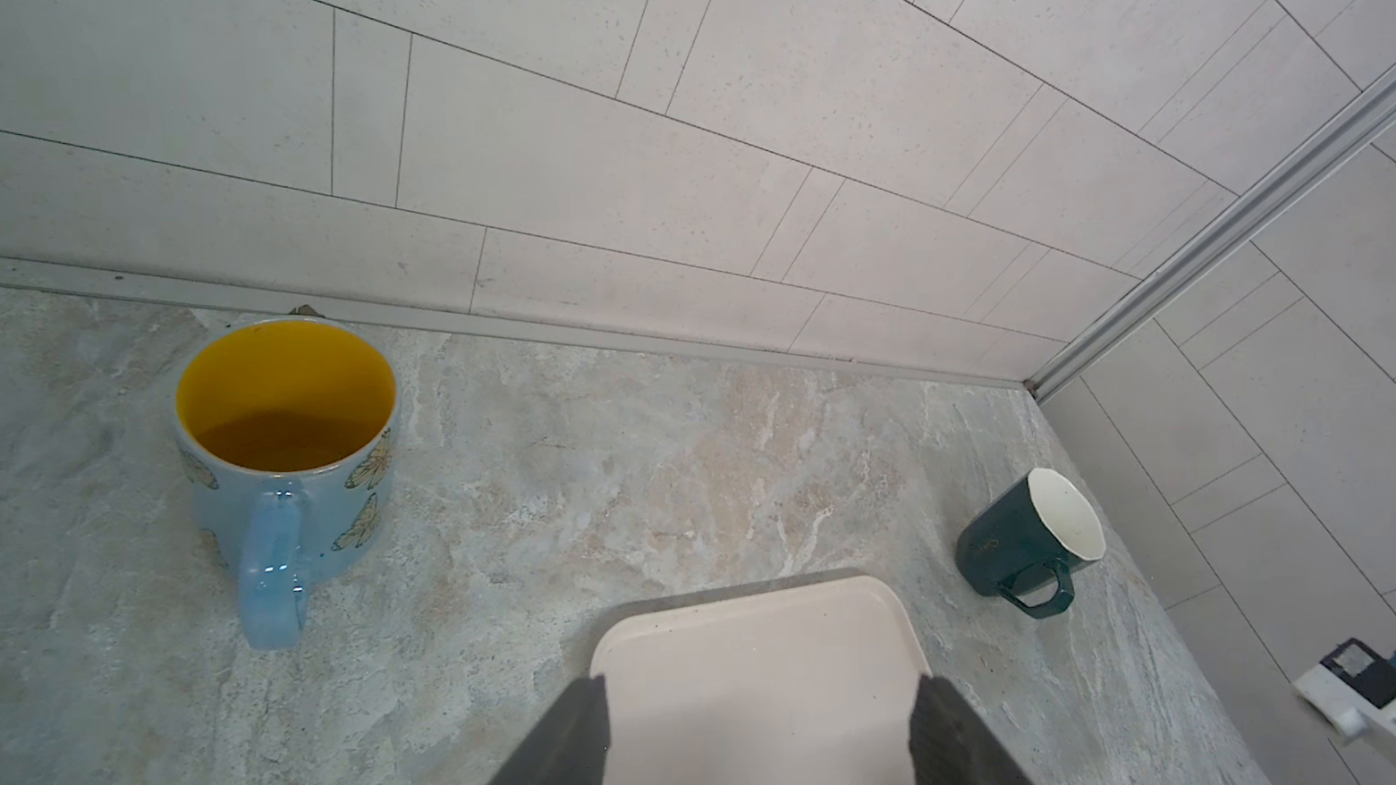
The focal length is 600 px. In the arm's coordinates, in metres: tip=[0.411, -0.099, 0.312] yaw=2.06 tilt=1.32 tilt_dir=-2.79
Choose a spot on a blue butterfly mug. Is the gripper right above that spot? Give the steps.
Blue butterfly mug: at (284, 393)
Going straight down, the gripper lands: below the image
Error right in the image ≈ -0.162 m
Error up in the image ≈ 0.188 m
Image right, in the arm's axes = (cos(yaw), sin(yaw)) = (cos(2.06), sin(2.06)) = (-0.470, 0.883)
Image up, in the arm's axes = (-sin(yaw), cos(yaw)) = (-0.883, -0.470)
Move = error right × image right + error up × image up = -0.162 × (-0.470, 0.883) + 0.188 × (-0.883, -0.470) = (-0.090, -0.231) m
Goal = tip + move = (0.411, -0.099) + (-0.090, -0.231) = (0.321, -0.330) m
Length of the move = √((-0.090)² + (-0.231)²) = 0.248 m
Lined up (within 0.02 m)? 0.248 ≥ 0.02, so no
